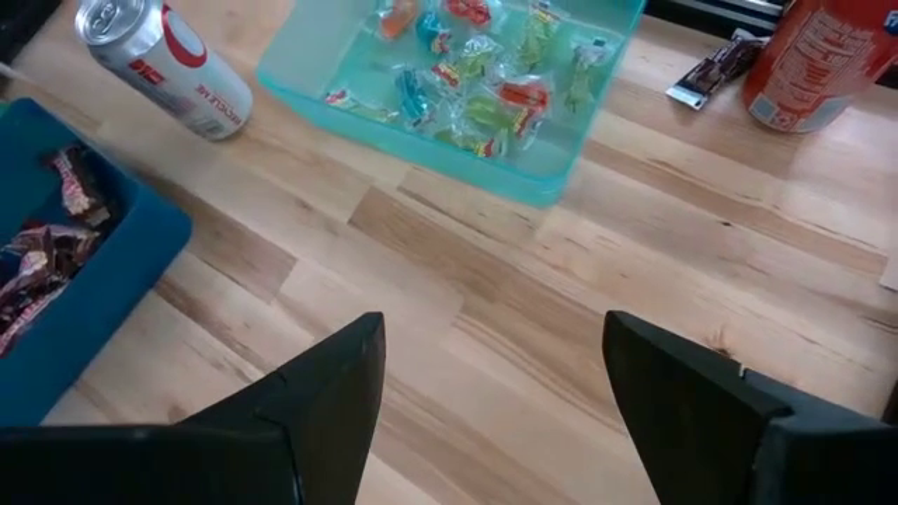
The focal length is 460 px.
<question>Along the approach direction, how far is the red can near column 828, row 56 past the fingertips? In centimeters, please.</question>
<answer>That'd be 18.5 cm.</answer>
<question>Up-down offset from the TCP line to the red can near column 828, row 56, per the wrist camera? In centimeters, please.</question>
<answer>You need 7.0 cm up.</answer>
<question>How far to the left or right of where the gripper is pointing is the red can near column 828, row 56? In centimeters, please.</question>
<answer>Something like 20.0 cm right.</answer>
